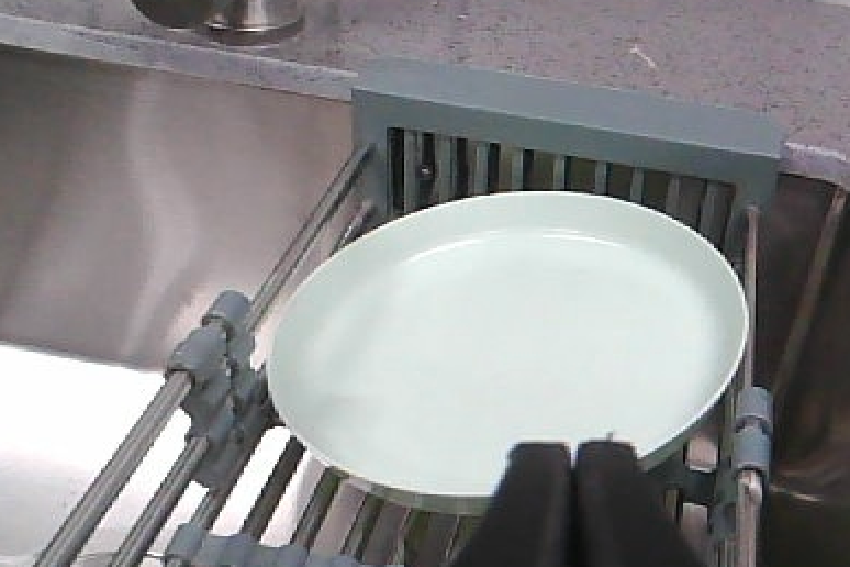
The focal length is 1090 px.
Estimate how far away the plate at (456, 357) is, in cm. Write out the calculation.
Actual size ≈ 17.9 cm
Endpoints: (277, 405), (738, 284)
Size in the image = √((738 − 277)² + (405 − 284)²) = 477 px
Depth = focal length × actual size ÷ size in the image = 1090 × 17.9 ÷ 477 = 40.9 cm
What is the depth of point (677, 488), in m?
0.377
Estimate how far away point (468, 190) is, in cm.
51.2
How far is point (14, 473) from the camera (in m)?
0.553
